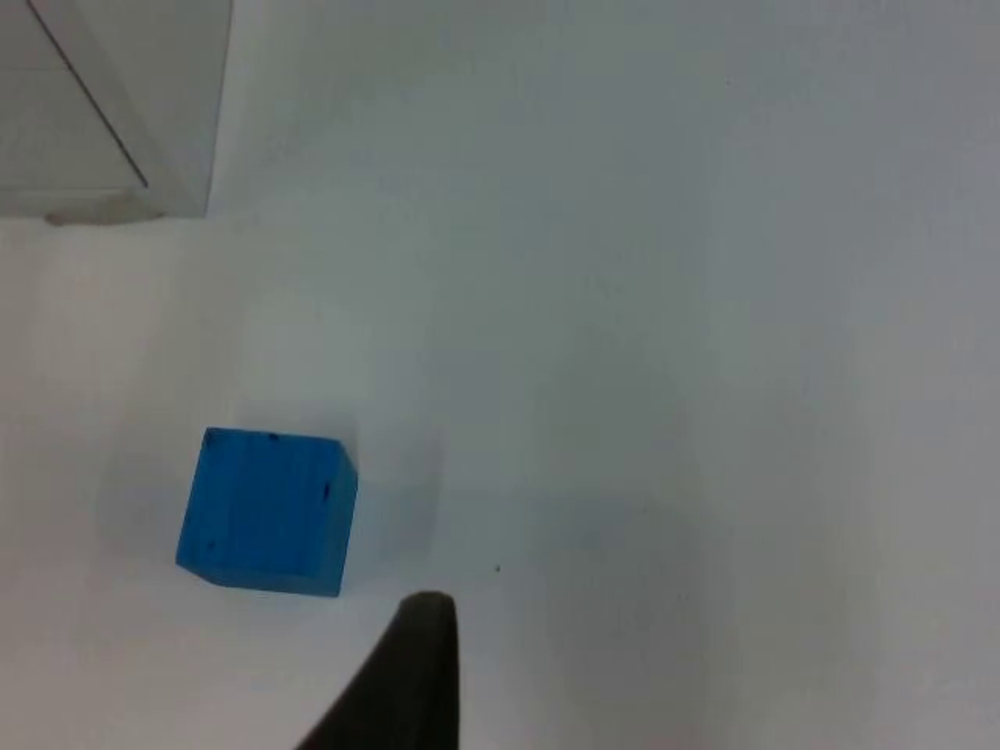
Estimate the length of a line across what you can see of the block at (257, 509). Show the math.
Physical span ≈ 6.5 cm
Endpoints: (187, 502), (352, 520)
Span in the image = √((352 - 187)² + (520 - 502)²) = 166 px
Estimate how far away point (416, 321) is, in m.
0.420
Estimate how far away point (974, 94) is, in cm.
45.6
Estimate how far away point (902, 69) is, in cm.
46.2
